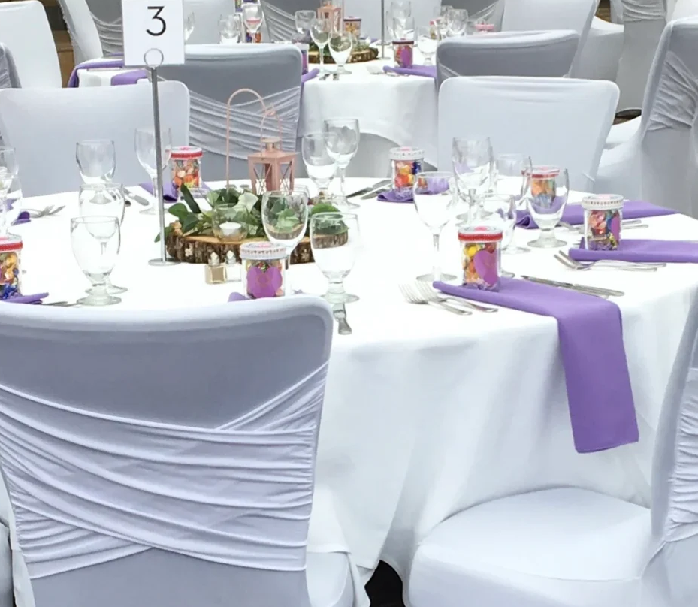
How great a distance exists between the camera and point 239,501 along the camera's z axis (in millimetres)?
2221

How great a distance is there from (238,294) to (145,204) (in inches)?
38.1

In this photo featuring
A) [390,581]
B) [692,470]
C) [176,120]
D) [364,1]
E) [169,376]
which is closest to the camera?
[169,376]

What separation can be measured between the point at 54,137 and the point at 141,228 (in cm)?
106

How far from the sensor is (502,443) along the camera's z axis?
287 centimetres

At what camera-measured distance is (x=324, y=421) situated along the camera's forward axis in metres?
2.74

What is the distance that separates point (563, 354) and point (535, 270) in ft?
1.28

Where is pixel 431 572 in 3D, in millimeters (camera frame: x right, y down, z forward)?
(125, 407, 2717)

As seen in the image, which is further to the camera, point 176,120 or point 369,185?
point 176,120

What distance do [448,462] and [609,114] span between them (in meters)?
1.92

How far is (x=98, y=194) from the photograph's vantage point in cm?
332

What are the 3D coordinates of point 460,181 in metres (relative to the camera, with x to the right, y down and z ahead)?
(0.21, -0.23, 3.39)

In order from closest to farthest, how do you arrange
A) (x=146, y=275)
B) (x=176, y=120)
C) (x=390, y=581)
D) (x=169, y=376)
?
(x=169, y=376), (x=146, y=275), (x=390, y=581), (x=176, y=120)

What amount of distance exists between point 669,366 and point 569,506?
294mm

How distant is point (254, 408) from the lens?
7.10 feet

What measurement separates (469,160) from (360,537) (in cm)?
91

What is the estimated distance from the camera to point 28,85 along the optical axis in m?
7.34

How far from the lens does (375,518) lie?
2.80 m

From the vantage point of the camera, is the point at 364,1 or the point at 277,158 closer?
the point at 277,158

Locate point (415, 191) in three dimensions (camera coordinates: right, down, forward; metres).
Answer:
(0.14, -0.23, 3.72)

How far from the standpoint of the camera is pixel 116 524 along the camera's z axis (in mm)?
2236

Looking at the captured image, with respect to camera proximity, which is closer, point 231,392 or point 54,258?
point 231,392

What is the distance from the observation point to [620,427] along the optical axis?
283 cm
